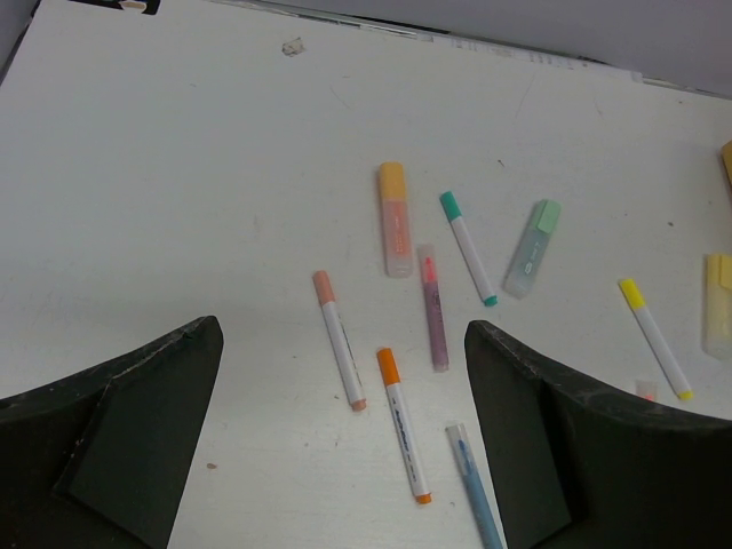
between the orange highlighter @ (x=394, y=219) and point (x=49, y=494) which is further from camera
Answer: the orange highlighter @ (x=394, y=219)
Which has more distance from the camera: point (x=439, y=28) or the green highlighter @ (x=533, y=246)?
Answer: point (x=439, y=28)
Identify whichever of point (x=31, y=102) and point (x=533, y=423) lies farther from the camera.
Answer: point (x=31, y=102)
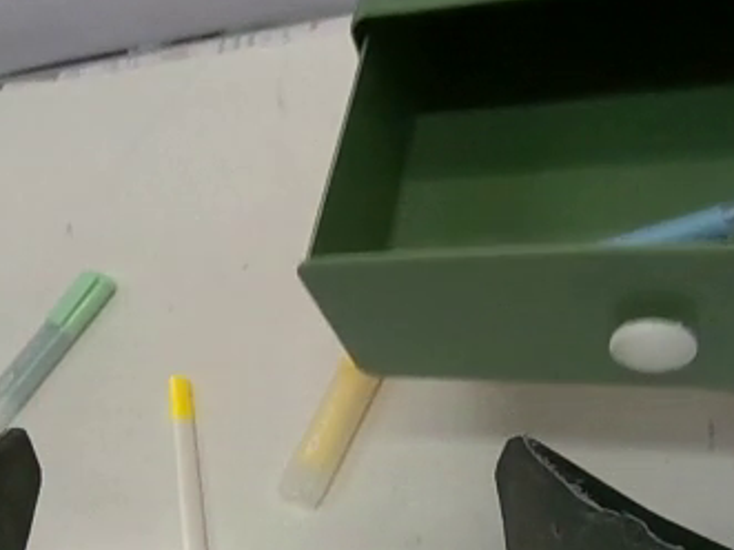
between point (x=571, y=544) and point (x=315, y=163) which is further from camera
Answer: point (x=315, y=163)
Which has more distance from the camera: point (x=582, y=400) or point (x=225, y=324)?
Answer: point (x=225, y=324)
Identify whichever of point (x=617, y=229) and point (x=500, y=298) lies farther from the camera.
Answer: point (x=617, y=229)
